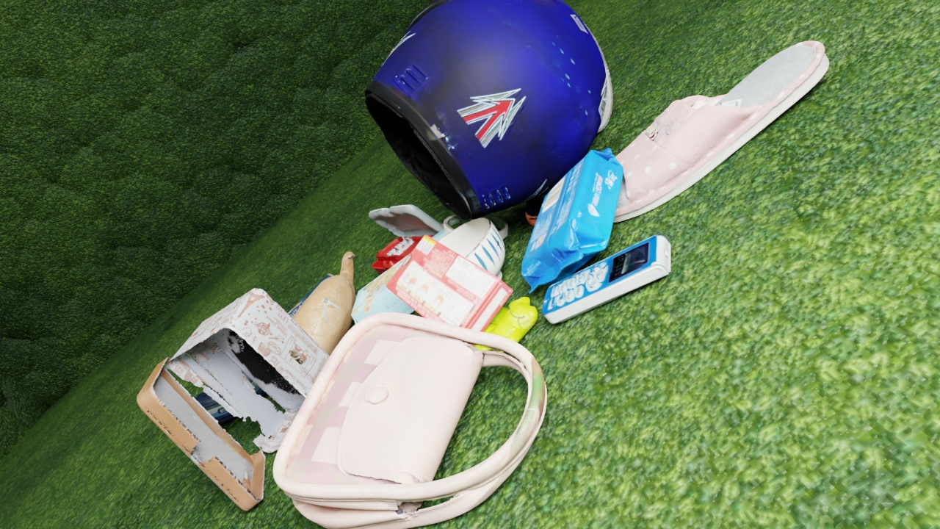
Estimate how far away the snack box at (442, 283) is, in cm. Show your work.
Edge pixels: (404, 263), (494, 316)
True size ≈ 11.0 cm
Size in pixels = √((494 − 404)² + (316 − 263)²) = 104 px
Focal length ≈ 670 px
Depth = focal length × true size / size in pixels = 670 × 11.0 / 104 = 70.9 cm
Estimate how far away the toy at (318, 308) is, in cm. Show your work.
Edge pixels: (353, 253), (292, 318)
True size ≈ 12.6 cm
Size in pixels = √((353 − 292)² + (318 − 253)²) = 89 px
Depth = focal length × true size / size in pixels = 670 × 12.6 / 89 = 94.9 cm
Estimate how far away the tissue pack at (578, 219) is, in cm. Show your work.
Edge pixels: (600, 151), (553, 282)
True size ≈ 14.1 cm
Size in pixels = √((600 − 553)² + (282 − 151)²) = 139 px
Depth = focal length × true size / size in pixels = 670 × 14.1 / 139 = 68.0 cm
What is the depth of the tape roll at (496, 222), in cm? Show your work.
Edge pixels: (442, 223), (508, 229)
True size ≈ 8.9 cm
Size in pixels = √((508 − 442)² + (229 − 223)²) = 66 px
Depth = focal length × true size / size in pixels = 670 × 8.9 / 66 = 90.3 cm
